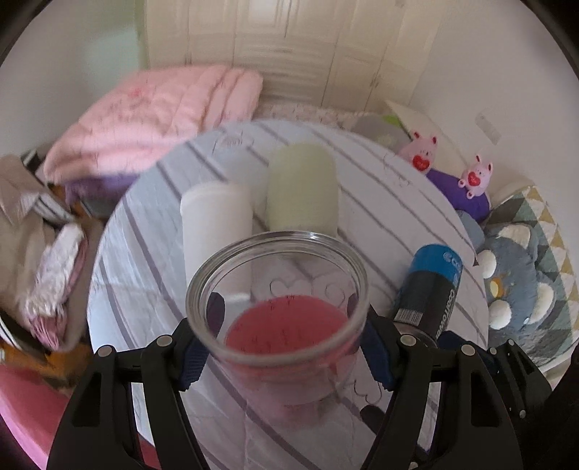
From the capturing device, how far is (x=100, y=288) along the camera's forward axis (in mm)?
176

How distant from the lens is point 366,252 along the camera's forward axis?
0.247 m

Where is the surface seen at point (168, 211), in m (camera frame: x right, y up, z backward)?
(-0.139, 0.032, -0.241)

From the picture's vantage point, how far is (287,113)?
4.092 ft

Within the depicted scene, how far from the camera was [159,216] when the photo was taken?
23.5 centimetres

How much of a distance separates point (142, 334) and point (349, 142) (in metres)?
0.417

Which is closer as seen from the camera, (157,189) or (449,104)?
(157,189)

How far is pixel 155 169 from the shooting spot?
0.911ft

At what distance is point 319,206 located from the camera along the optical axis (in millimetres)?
198

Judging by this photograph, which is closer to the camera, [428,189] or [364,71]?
[428,189]

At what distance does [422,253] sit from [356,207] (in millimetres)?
108

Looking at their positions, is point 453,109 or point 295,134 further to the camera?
point 453,109

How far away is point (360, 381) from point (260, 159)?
303mm

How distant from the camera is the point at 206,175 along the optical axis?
11.00 inches

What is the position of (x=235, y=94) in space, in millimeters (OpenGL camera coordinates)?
(-242, 714, -923)

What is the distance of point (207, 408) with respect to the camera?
0.455 ft

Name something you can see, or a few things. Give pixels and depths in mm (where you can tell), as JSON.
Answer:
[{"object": "clear plastic cup", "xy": [279, 289]}, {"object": "pale green cup", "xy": [302, 188], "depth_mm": 202}, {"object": "white cup", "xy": [217, 221], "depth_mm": 176}, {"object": "blue can", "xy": [431, 289], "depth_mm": 167}, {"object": "round striped table", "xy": [398, 203], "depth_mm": 302}]

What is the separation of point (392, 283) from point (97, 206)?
1.302m
